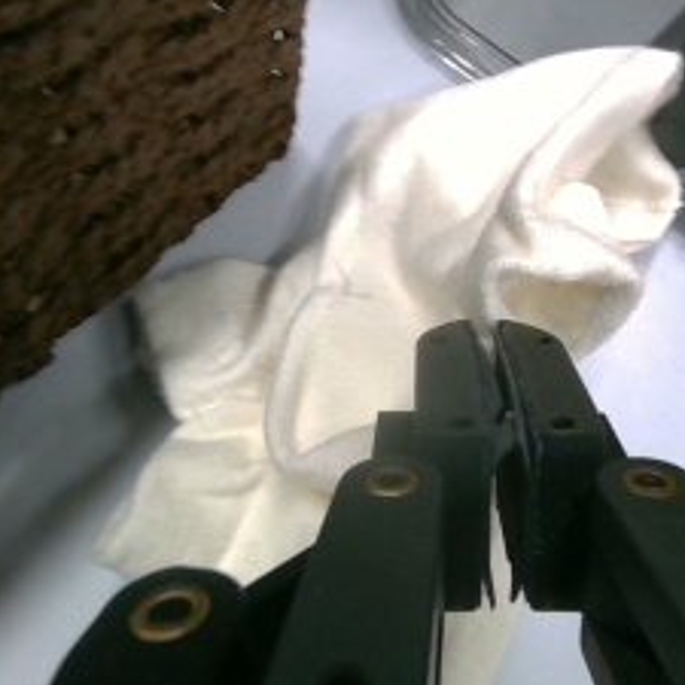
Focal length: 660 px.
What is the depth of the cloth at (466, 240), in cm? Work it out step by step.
Real span ≈ 13.2 cm
Edges: (152, 457), (654, 112)
Span in the image = √((654 − 152)² + (457 − 112)²) = 609 px
Depth = focal length × real span / span in the image = 660 × 13.2 / 609 = 14.3 cm
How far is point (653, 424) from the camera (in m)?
0.168
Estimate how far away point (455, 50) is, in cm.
19.9
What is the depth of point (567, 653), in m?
0.141
